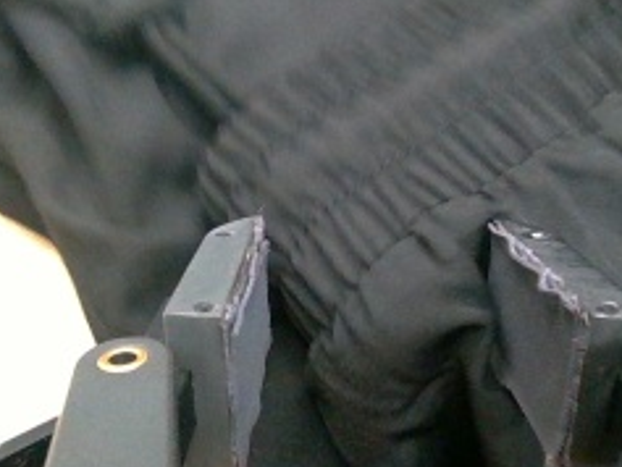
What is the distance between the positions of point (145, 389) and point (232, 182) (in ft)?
0.259

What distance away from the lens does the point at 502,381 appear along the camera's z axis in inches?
3.81

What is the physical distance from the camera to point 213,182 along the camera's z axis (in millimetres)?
140

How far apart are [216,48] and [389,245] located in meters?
0.083

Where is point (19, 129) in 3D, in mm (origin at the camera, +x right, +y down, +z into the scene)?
(-72, -25, 142)

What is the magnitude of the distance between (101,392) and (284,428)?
61 mm

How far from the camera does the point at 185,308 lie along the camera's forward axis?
73mm

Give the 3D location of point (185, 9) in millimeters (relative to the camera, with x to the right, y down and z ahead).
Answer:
(-36, -65, 167)

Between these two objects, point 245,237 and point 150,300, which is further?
point 150,300

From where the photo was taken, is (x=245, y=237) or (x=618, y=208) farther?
(x=618, y=208)

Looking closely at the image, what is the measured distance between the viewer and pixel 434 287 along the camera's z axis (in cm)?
10.5

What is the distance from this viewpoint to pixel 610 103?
15.2 cm

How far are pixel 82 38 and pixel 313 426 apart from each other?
0.399 feet

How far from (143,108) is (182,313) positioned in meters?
0.096

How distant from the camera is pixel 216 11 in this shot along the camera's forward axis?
0.549ft

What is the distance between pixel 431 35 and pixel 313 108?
0.040 metres

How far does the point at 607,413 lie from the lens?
0.073 m

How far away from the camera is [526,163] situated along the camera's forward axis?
5.28 inches

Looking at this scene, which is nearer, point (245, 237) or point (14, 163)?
point (245, 237)

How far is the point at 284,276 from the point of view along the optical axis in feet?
0.389

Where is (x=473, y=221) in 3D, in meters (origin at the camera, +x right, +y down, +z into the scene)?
(0.032, -0.002, 0.112)
